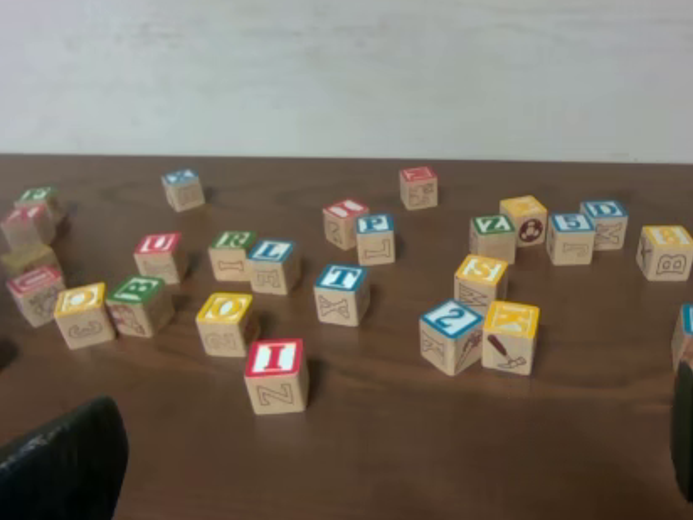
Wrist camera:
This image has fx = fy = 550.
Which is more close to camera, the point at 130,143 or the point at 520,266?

the point at 520,266

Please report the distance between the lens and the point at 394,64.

56.7 cm

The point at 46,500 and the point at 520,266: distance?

38.1 cm

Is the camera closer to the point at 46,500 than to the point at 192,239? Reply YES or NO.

YES

